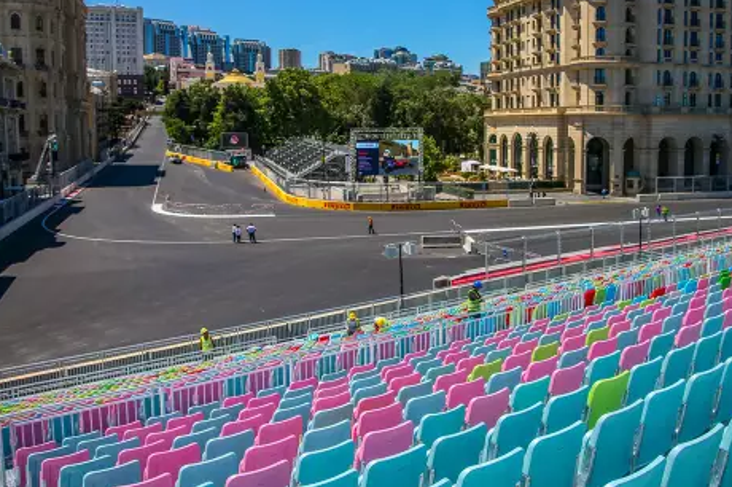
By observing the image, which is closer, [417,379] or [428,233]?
[417,379]

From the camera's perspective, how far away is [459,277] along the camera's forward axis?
106 ft

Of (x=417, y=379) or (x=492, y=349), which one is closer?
(x=417, y=379)

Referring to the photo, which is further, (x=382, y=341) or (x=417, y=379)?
(x=382, y=341)

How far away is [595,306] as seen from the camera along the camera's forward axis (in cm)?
2068

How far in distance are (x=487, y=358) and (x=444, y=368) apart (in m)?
0.77

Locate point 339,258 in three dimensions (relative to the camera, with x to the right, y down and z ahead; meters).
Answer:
(-1.41, 0.81, 41.49)

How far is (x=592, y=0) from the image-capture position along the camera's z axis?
74581 mm

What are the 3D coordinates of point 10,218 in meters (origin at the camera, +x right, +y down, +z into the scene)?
(-23.87, -1.71, 52.64)

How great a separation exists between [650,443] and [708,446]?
1.46 meters

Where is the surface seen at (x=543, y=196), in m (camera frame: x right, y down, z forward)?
(16.98, -4.48, 70.78)

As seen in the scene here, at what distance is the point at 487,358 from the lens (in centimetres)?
1305

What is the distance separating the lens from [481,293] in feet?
83.1

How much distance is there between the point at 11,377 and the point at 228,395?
8090 mm

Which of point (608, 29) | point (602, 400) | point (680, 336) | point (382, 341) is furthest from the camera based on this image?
point (608, 29)

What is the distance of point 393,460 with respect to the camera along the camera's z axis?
658 cm

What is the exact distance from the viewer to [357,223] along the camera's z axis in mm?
55227

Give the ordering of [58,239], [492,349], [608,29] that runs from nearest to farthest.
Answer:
[492,349], [58,239], [608,29]

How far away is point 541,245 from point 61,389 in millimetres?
22062

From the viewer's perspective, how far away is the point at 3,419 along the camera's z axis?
1440 cm

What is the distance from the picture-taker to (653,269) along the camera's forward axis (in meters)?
24.7

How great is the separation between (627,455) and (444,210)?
2219 inches

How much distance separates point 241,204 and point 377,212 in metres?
12.5
